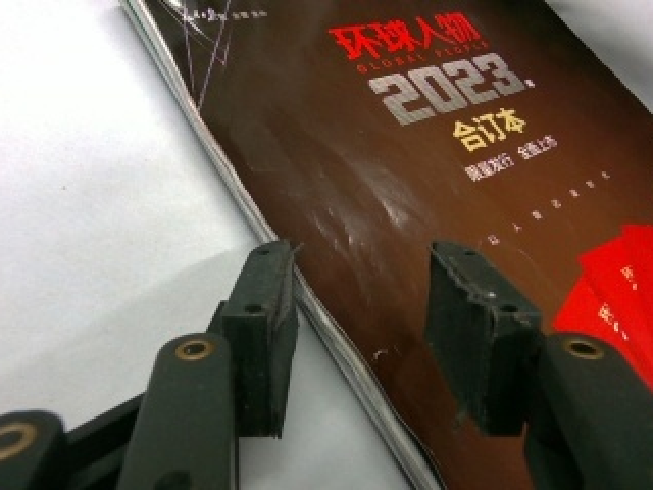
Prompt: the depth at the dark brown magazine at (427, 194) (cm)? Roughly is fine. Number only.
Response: 13

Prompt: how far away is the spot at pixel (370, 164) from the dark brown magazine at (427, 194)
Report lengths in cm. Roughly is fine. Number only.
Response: 2

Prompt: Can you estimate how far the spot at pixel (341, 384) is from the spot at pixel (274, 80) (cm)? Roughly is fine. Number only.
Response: 9

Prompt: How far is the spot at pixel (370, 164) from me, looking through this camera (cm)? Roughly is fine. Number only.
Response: 13

